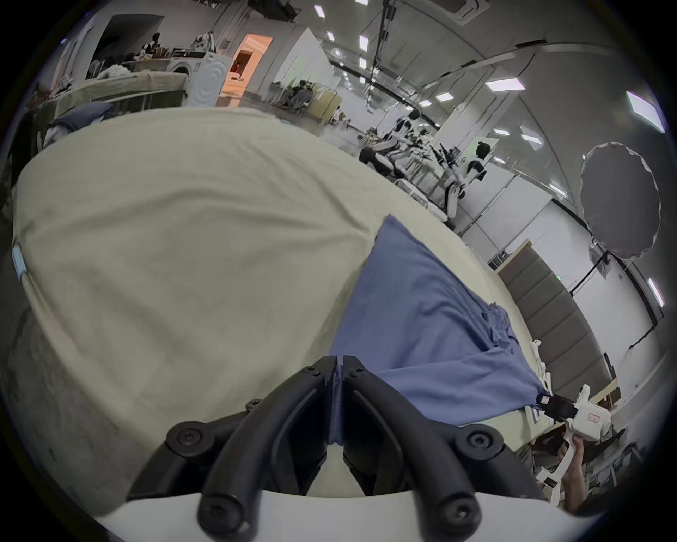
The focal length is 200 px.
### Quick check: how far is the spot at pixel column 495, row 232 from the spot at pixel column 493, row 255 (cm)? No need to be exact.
Approximately 43cm

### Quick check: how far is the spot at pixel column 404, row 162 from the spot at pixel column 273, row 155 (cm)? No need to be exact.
Approximately 548cm

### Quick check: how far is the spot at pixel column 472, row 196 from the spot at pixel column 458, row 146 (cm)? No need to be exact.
Approximately 256cm

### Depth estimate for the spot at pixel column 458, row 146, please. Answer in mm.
Approximately 4455mm

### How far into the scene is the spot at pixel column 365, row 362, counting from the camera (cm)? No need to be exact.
Approximately 15cm

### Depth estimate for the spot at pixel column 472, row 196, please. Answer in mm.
Approximately 3325mm

